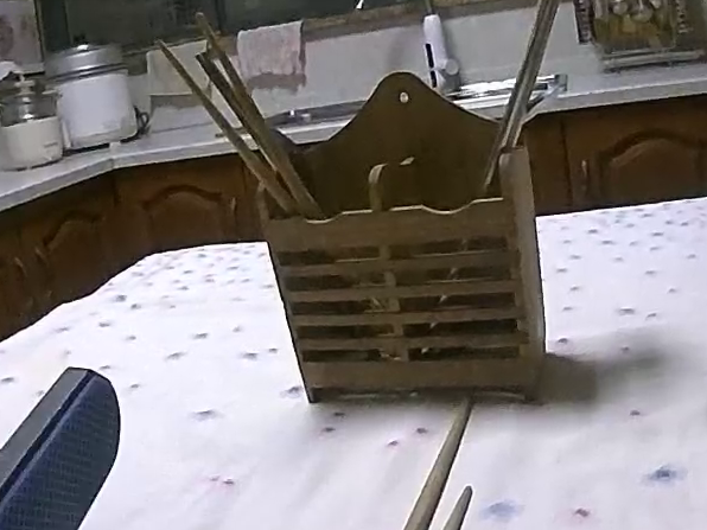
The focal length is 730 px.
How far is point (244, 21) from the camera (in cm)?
229.9
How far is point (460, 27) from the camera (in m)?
1.982
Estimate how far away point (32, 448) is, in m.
0.082
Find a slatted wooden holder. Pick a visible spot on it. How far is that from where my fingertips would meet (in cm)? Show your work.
Where the fingertips would meet: at (422, 363), depth ~ 12.9 cm
Slatted wooden holder: at (412, 288), depth ~ 39.7 cm
Ahead = object depth - fingertip depth = 39.7 - 12.9 = 26.8 cm
Right of the fingertips ~ -0.3 cm
Down from the fingertips ~ 3.3 cm
Total distance = sqrt(ahead**2 + right**2 + down**2) = sqrt(26.8**2 + (-0.3)**2 + 3.3**2) = 27.0 cm
